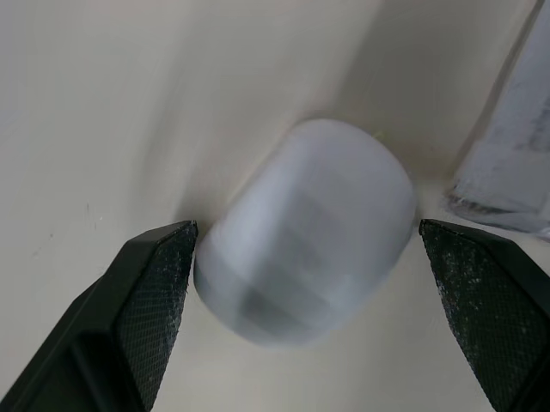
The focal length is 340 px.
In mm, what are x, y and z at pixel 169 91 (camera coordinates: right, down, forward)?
(-31, -33, 95)

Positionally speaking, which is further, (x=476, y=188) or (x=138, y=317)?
(x=476, y=188)

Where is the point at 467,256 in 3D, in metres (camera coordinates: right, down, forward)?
(0.043, 0.011, 0.076)

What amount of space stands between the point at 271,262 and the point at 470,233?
4.7cm

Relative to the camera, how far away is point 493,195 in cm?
8.8

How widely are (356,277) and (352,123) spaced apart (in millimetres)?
43

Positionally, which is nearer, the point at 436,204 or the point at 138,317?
the point at 138,317

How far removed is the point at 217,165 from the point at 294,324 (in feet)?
0.163

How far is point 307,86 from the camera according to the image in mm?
93

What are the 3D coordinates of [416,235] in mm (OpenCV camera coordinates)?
(40, 8, 96)

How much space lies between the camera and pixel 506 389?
0.064m

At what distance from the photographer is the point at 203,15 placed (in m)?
0.091

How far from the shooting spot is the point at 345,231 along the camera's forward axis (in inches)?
3.13

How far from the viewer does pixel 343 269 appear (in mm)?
80

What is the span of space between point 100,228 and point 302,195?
6.7 centimetres

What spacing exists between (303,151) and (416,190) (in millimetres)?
37

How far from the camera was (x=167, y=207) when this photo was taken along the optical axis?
0.335 ft

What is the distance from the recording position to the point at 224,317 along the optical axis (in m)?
0.089

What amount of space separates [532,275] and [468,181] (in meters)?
0.034

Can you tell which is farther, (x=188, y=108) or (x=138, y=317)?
(x=188, y=108)

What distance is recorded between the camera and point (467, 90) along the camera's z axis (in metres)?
0.089
